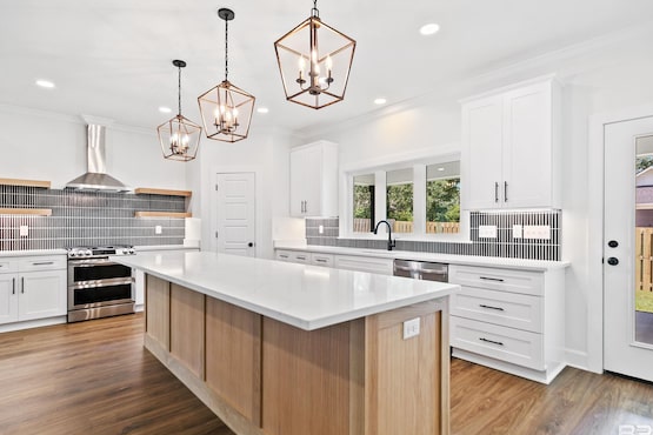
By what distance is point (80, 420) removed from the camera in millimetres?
2145

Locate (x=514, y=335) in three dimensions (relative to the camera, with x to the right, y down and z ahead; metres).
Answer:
(1.48, 0.93, 2.81)

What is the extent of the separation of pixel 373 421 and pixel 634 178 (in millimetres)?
2794

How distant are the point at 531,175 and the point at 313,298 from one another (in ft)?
7.99

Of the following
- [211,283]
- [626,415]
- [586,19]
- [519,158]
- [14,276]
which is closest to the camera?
[211,283]

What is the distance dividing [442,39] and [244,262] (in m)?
2.38

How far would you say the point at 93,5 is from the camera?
2374 mm

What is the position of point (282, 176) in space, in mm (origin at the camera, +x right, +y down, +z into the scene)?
(-670, -616, 5449)

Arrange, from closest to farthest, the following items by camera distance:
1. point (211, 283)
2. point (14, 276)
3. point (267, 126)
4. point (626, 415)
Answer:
point (211, 283), point (626, 415), point (14, 276), point (267, 126)

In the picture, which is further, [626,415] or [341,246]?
[341,246]

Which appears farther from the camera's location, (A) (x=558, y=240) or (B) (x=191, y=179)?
(B) (x=191, y=179)

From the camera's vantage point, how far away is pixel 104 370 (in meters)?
2.87

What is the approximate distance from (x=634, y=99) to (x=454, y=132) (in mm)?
1430

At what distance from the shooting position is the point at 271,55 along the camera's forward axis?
10.3 feet

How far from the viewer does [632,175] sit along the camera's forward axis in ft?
9.10

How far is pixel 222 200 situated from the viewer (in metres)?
5.42

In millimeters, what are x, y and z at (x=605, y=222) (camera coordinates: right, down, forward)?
(2215, 45, 2876)

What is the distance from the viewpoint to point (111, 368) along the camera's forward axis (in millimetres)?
2917

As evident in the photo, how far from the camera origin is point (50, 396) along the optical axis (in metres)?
2.43

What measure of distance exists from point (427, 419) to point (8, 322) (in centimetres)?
462

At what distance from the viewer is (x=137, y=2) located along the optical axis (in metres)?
2.34

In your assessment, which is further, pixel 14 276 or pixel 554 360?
pixel 14 276

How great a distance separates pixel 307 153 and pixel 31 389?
3.91 metres
